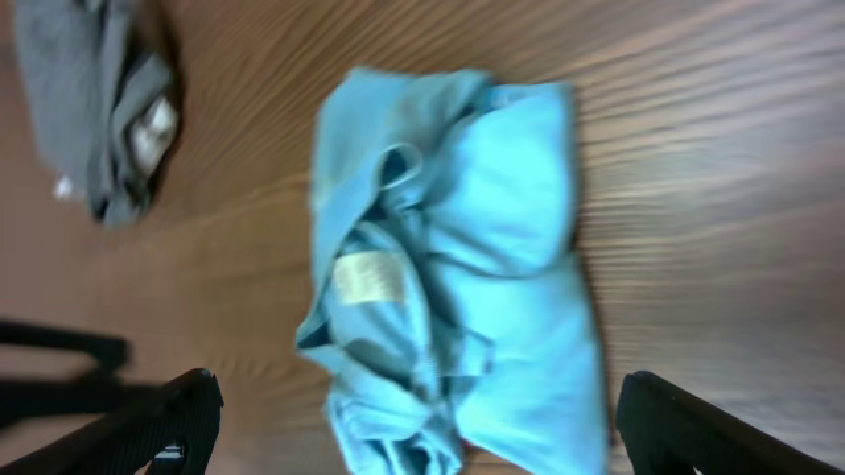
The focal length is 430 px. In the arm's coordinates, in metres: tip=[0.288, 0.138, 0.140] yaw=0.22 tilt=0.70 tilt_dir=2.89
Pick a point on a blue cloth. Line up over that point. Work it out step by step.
Blue cloth: at (446, 330)
Where the gripper would land: (600, 273)
Offset right in the picture ≈ -0.063 m
Offset up in the picture ≈ -0.030 m
Picture right, in the arm's axes = (cos(yaw), sin(yaw)) = (cos(0.22), sin(0.22)) = (0.976, 0.218)
Picture up, in the arm's axes = (-sin(yaw), cos(yaw)) = (-0.218, 0.976)
Move = offset right × picture right + offset up × picture up = -0.063 × (0.976, 0.218) + (-0.030) × (-0.218, 0.976) = (-0.055, -0.043) m
Target = tip + move = (0.288, 0.138) + (-0.055, -0.043) = (0.233, 0.095) m
Distance to move = √((-0.055)² + (-0.043)²) = 0.070 m
Already lined up (within 0.02 m)? 0.070 ≥ 0.02, so no
